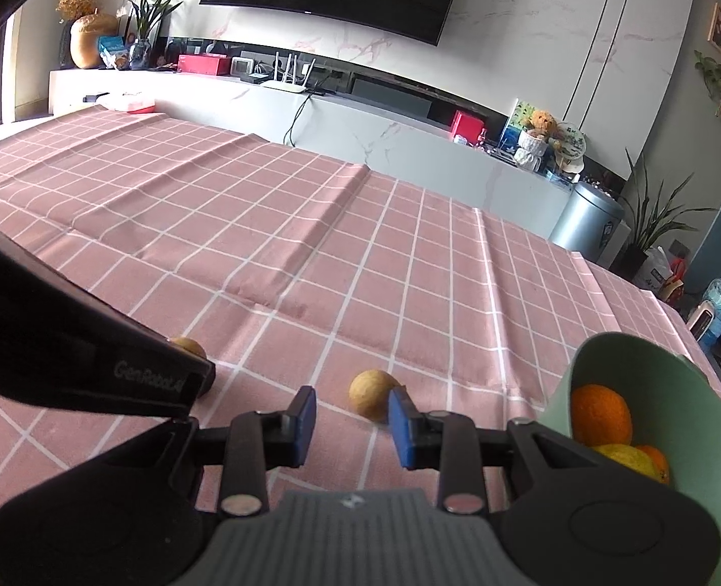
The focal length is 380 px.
Depth-wise, point (428, 217) or point (531, 19): which comes first?

point (428, 217)

Depth-wise, point (541, 324) or point (448, 360): which comes first?

point (448, 360)

Depth-wise, point (337, 484) or point (364, 67): which comes first?

point (337, 484)

Can you measure point (364, 67) to point (448, 360), in millimetres? Leave out the unit.

1736

